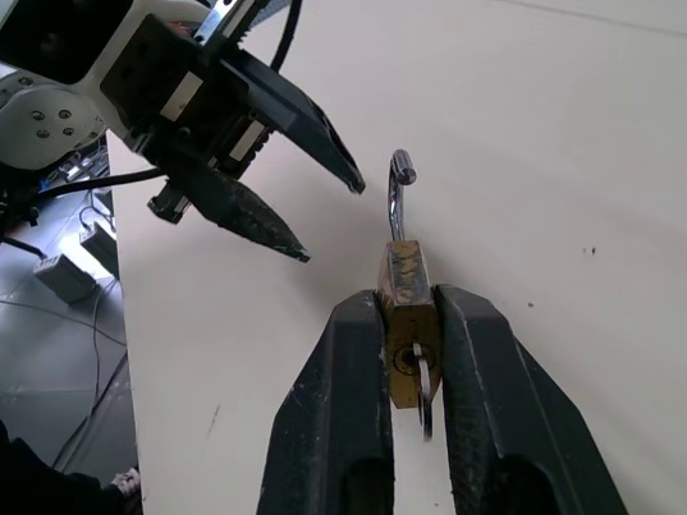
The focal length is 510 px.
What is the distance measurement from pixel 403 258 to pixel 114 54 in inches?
5.13

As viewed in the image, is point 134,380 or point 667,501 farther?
point 134,380

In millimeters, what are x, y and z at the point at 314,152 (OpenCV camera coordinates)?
(-10, -37, 178)

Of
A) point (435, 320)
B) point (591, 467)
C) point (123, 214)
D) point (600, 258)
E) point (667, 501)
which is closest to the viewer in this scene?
point (591, 467)

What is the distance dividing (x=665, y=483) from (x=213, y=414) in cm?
18.2

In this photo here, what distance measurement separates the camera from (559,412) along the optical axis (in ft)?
0.212

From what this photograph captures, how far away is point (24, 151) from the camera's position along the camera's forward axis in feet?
0.785

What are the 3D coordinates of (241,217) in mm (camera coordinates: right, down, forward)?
(-34, -13, 167)

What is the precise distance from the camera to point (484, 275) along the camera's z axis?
225 millimetres

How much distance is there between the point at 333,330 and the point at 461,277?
0.526 ft

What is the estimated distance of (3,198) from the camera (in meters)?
0.249

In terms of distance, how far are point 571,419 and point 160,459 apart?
215mm

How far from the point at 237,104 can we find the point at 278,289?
0.380ft

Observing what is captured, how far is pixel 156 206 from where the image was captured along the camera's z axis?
220 millimetres

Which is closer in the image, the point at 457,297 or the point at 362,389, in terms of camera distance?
the point at 362,389

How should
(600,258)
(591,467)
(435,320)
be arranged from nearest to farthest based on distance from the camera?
1. (591,467)
2. (435,320)
3. (600,258)

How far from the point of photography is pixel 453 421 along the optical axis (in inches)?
2.96

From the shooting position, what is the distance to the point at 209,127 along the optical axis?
189 millimetres

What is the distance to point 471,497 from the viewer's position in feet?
0.217

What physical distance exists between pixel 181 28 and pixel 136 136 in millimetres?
42

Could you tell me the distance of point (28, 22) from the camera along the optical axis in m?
0.148

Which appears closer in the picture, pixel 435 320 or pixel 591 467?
pixel 591 467

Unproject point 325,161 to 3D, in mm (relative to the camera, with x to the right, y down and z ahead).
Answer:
(-6, -34, 179)
